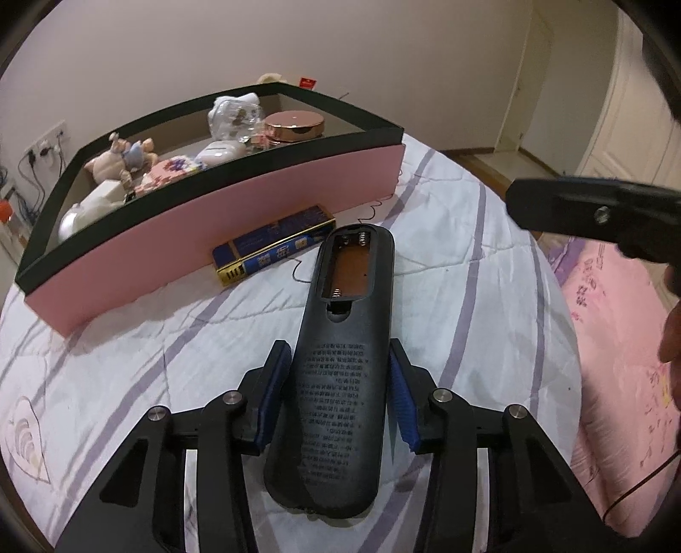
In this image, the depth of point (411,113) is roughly 1.436 m.
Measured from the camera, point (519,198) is 0.071 m away.
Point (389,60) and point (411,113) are 0.453 m apart.
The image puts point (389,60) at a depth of 1.049 m.
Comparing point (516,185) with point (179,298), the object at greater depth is point (179,298).
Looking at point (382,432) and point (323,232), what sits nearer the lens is point (382,432).
